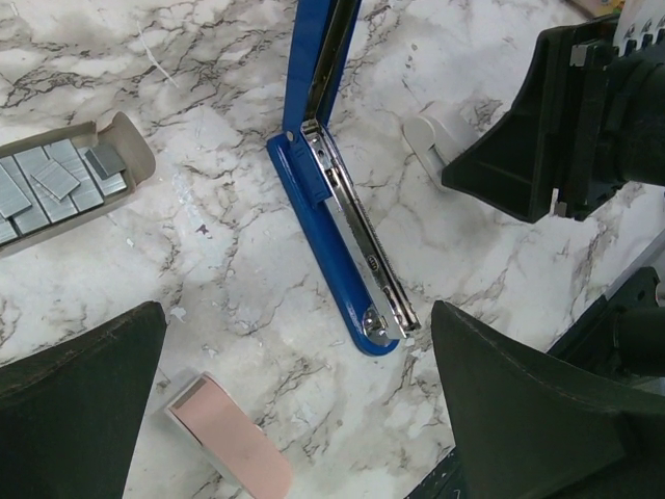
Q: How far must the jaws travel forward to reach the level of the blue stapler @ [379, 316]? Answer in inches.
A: 2.7 inches
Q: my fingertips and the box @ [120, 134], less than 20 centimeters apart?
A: yes
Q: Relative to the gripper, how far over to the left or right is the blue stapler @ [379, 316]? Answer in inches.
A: right: 1.8 inches
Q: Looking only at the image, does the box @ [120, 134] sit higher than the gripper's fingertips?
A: yes
